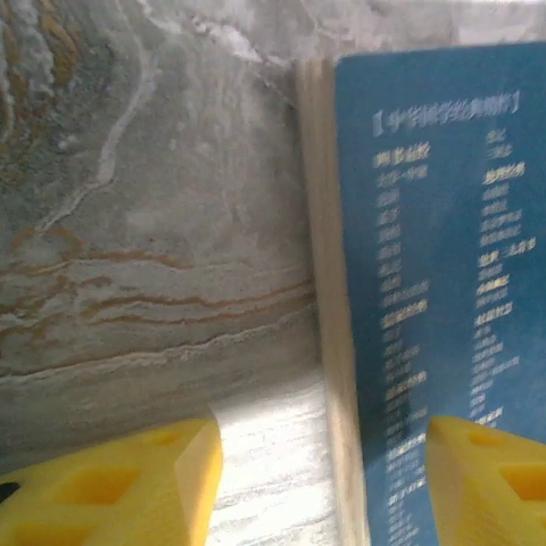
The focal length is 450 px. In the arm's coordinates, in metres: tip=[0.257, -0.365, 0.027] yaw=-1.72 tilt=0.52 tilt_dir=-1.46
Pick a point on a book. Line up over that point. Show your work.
Book: at (488, 182)
Where the gripper would land: (294, 413)
Gap right in the picture: about 0.041 m
Gap up in the picture: about 0.050 m
Picture right, in the arm's axes = (cos(yaw), sin(yaw)) = (cos(-1.72), sin(-1.72)) = (-0.149, -0.989)
Picture up, in the arm's axes = (-sin(yaw), cos(yaw)) = (0.989, -0.149)
Move = gap right * picture right + gap up * picture up = 0.041 * (-0.149, -0.989) + 0.050 * (0.989, -0.149) = (0.043, -0.048) m
Target = tip + move = (0.257, -0.365) + (0.043, -0.048) = (0.300, -0.413) m
Distance to move = sqrt(0.043^2 + (-0.048)^2) = 0.064 m
Lined up to begin with (within 0.02 m)? 0.064 >= 0.02, so no
